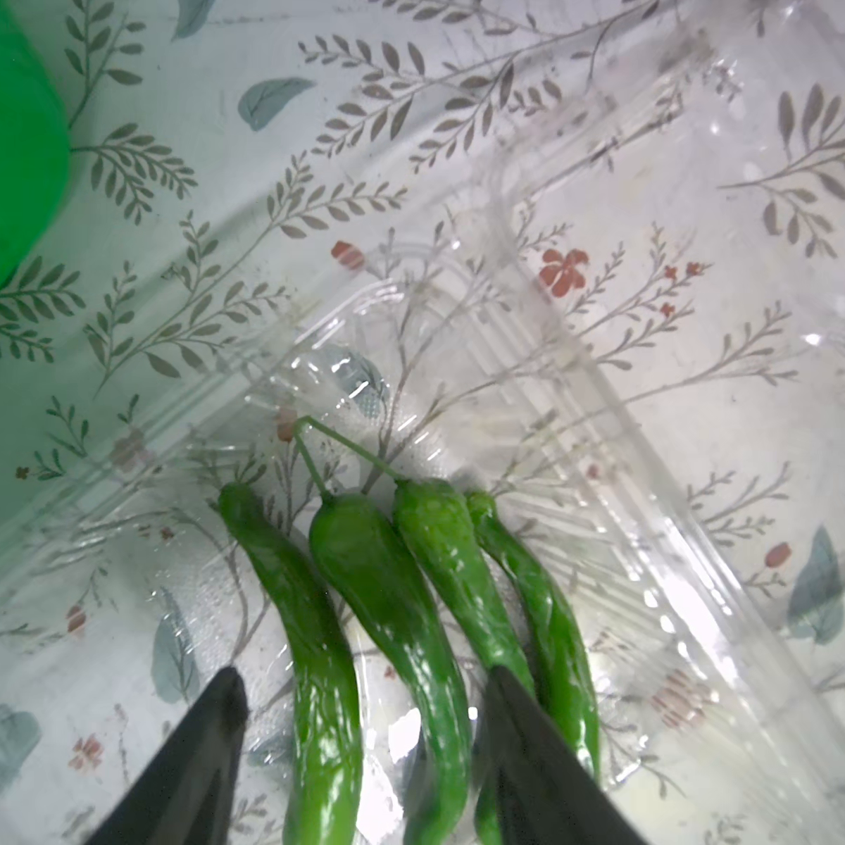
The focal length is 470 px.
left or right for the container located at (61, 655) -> Left
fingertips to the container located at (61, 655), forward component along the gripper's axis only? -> 1.4 inches
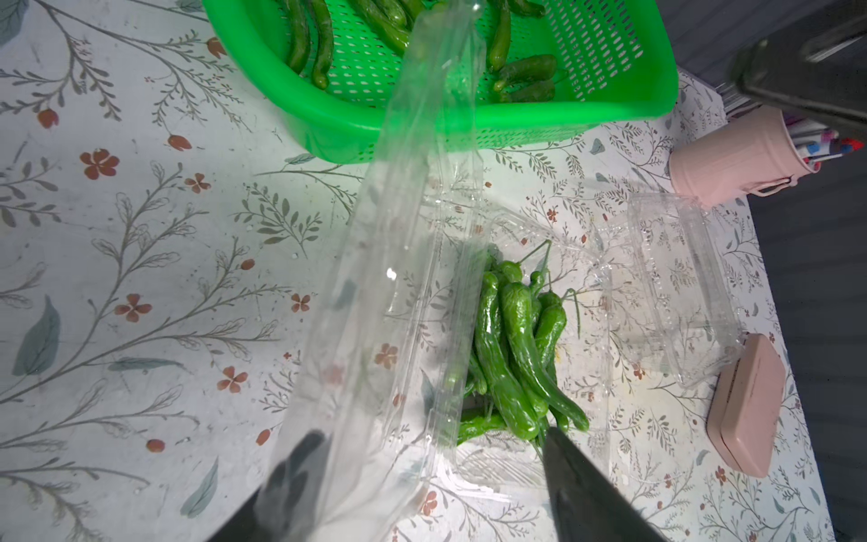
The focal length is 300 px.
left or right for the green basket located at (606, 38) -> Right
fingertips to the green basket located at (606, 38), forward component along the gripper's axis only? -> 12.6 inches
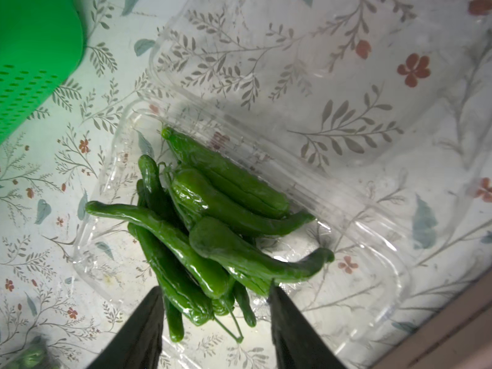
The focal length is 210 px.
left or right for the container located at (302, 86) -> Right
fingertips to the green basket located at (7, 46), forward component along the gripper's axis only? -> 3.5 inches
